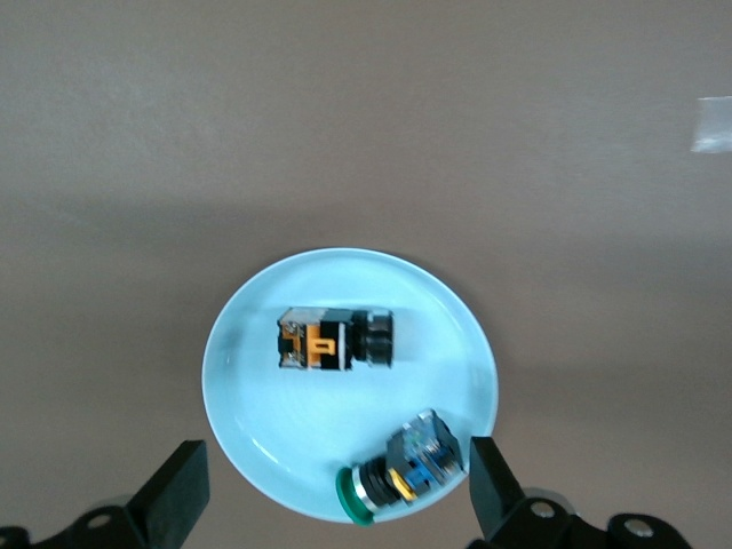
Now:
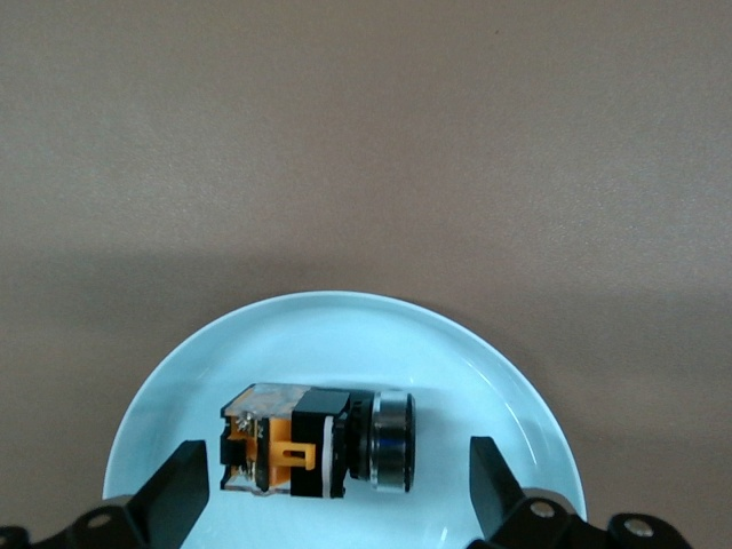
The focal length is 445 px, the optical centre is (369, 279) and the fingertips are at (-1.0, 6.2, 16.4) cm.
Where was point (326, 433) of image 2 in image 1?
[341, 333]
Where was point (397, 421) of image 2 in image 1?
[383, 327]
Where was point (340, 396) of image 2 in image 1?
[347, 312]
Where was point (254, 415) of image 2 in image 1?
[297, 324]
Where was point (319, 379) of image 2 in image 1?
[333, 303]
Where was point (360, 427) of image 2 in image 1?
[360, 330]
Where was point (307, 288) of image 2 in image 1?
[323, 245]
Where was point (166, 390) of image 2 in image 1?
[237, 311]
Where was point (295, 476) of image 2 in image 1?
[323, 358]
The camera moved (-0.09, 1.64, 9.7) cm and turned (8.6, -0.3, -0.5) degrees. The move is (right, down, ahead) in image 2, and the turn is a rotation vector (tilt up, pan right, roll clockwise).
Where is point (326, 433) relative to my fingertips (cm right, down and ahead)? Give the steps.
Match in image 1: (341, 333)
Lens distortion: small
Without the rotation = (341, 333) rotated by (-8.6, 0.3, 0.5) degrees = (342, 402)
Disparity in y = 402 - 433 = -31 px
Pixels from centre = 402 - 279 = 123 px
Depth = (focal length × move down - pixels from centre × move ahead) / disparity = (445 × 1.64 - 123 × 9.7) / (-31) = (729.8 - 1193.1) / (-31) = -463.3 / (-31) = 14.9 cm
Right of the camera = (x - centre x) × depth / focal length = (326 - 369) × 14.9 / 445 = -1.4 cm
Down from the camera = (y - centre y) × depth / focal length = (433 - 279) × 14.9 / 445 = 5.2 cm
From the fingertips = (right, down, depth) - fingertips = (-1.4, 5.2, 14.9) - (-1.0, 6.2, 16.4) = (-0.4, -1.0, -1.5) cm
Between the fingers? maybe
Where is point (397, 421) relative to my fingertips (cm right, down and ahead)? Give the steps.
Match in image 1: (383, 327)
Lens distortion: small
Without the rotation = (383, 327) rotated by (-8.6, 0.3, 0.5) degrees = (385, 396)
Disparity in y = 396 - 421 = -25 px
Pixels from centre = 396 - 279 = 117 px
Depth = (focal length × move down - pixels from centre × move ahead) / disparity = (445 × 1.64 - 117 × 9.7) / (-25) = (729.8 - 1134.9) / (-25) = -405.1 / (-25) = 16.2 cm
Right of the camera = (x - centre x) × depth / focal length = (397 - 369) × 16.2 / 445 = 1.0 cm
Down from the camera = (y - centre y) × depth / focal length = (421 - 279) × 16.2 / 445 = 5.2 cm
From the fingertips = (right, down, depth) - fingertips = (1.0, 5.2, 16.2) - (-1.0, 6.2, 16.4) = (2.0, -1.0, -0.2) cm
Between the fingers? maybe
